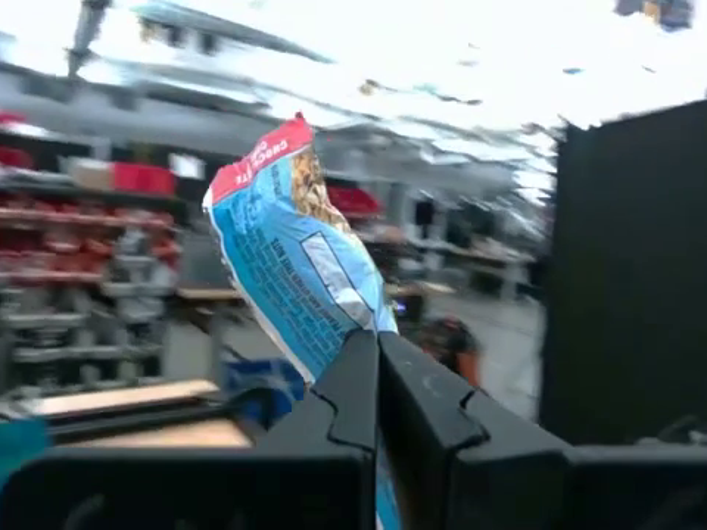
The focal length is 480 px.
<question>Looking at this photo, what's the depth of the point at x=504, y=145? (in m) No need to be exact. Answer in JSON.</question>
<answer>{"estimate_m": 5.7}</answer>
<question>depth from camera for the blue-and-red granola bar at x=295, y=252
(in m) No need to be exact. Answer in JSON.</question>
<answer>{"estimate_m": 0.1}</answer>
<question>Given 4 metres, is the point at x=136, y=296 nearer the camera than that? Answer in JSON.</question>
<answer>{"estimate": true}</answer>
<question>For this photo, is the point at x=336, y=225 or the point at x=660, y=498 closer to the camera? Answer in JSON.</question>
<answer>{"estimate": "point at x=660, y=498"}</answer>
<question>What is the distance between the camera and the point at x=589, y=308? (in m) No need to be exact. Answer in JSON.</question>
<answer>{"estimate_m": 2.2}</answer>
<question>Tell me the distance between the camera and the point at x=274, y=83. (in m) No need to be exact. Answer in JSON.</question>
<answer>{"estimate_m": 5.1}</answer>
